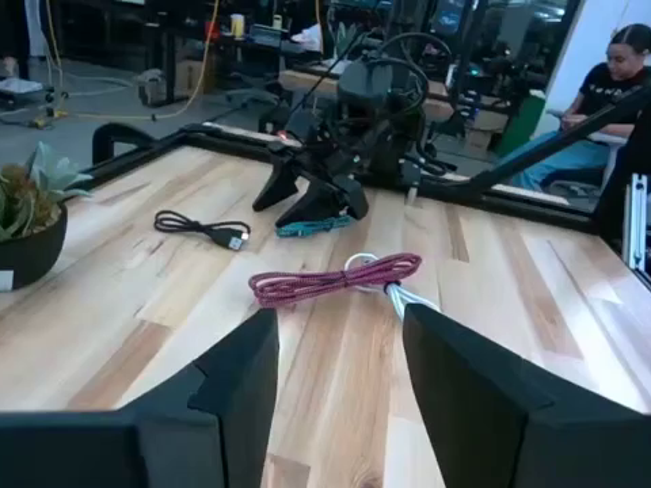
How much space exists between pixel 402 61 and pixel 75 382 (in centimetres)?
48.7

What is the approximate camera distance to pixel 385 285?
431mm

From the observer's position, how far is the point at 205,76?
4574mm

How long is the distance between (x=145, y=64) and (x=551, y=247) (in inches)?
197.78

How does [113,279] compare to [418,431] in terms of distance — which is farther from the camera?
[113,279]

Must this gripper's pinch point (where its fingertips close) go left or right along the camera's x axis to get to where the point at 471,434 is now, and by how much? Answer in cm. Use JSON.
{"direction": "right", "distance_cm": 2.0}

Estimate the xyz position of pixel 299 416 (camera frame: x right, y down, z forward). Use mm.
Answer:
(-18, 116, 294)

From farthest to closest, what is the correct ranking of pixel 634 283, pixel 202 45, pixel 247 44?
pixel 202 45, pixel 247 44, pixel 634 283

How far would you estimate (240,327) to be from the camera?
9.0 centimetres

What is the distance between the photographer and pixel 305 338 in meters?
0.369

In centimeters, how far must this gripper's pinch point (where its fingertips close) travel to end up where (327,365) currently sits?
24.6

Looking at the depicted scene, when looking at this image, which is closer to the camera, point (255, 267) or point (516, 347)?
point (516, 347)

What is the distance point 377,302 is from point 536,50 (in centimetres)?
386.3

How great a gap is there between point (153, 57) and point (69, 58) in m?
1.232

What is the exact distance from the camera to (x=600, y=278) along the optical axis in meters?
0.586

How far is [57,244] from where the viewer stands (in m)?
0.359

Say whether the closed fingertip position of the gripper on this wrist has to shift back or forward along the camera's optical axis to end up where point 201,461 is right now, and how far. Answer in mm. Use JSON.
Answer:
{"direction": "back", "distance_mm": 62}

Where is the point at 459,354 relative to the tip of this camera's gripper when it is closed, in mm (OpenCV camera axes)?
(19, -1, -32)

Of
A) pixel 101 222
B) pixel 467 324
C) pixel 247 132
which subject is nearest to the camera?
pixel 467 324

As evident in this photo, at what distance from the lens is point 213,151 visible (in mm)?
773

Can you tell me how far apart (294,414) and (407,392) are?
9.2cm

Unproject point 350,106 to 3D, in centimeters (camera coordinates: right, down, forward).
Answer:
(2.9, -16.5, 53.1)

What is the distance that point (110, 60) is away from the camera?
189.92 inches

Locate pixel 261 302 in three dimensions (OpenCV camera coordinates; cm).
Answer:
(-5.8, 5.3, 39.2)

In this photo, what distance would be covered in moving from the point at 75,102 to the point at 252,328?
449.6cm

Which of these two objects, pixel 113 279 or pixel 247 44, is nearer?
pixel 113 279

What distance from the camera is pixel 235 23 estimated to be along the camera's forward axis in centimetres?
377.6
